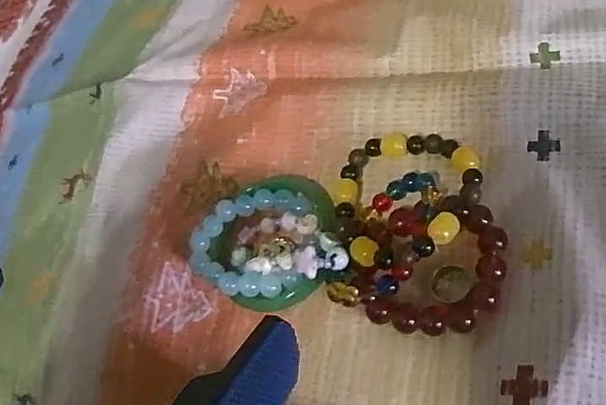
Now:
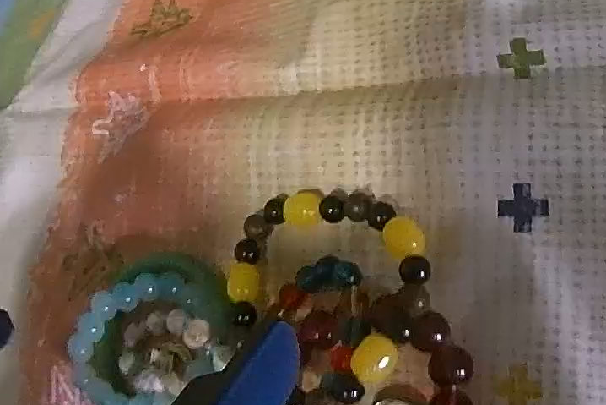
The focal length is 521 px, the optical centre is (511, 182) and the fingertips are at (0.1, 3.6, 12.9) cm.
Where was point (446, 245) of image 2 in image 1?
[493, 166]
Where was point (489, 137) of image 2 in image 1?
[524, 101]
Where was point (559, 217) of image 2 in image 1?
[566, 151]
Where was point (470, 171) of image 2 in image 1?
[510, 122]
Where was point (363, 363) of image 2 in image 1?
[435, 230]
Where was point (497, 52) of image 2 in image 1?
[529, 52]
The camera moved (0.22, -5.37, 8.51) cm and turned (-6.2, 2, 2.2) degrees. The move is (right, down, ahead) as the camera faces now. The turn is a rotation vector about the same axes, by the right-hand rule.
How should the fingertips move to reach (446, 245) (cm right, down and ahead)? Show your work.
In image 1: (493, 166)
Lens distortion: small
Without the rotation = (493, 166) rotated by (6.2, -2, -2.2) degrees = (473, 110)
Disparity in y = 110 − 245 = -135 px
Pixels from centre = 110 − 182 = -72 px
Depth = (focal length × move down − pixels from centre × move ahead) / disparity = (521 × (-5.37) − (-72) × 8.51) / (-135) = (-2797.77 − (-612.72)) / (-135) = -2185.05 / (-135) = 16.2 cm
Right of the camera = (x − centre x) × depth / focal length = (446 − 511) × 16.2 / 521 = -2.0 cm
Down from the camera = (y − centre y) × depth / focal length = (245 − 182) × 16.2 / 521 = 2.0 cm
Offset = (right, down, depth) − fingertips = (-2.0, 2.0, 16.2) − (0.1, 3.6, 12.9) = (-2.1, -1.6, 3.3) cm
Between the fingers? no
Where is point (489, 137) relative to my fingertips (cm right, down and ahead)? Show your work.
In image 1: (524, 101)
Lens distortion: small
Without the rotation = (524, 101) rotated by (6.2, -2, -2.2) degrees = (502, 42)
Disparity in y = 42 − 137 = -95 px
Pixels from centre = 42 − 182 = -140 px
Depth = (focal length × move down − pixels from centre × move ahead) / disparity = (521 × (-5.37) − (-140) × 8.51) / (-95) = (-2797.77 − (-1191.4)) / (-95) = -1606.37 / (-95) = 16.9 cm
Right of the camera = (x − centre x) × depth / focal length = (489 − 511) × 16.9 / 521 = -0.7 cm
Down from the camera = (y − centre y) × depth / focal length = (137 − 182) × 16.9 / 521 = -1.5 cm
Offset = (right, down, depth) − fingertips = (-0.7, -1.5, 16.9) − (0.1, 3.6, 12.9) = (-0.8, -5.1, 4.0) cm
Between the fingers? no
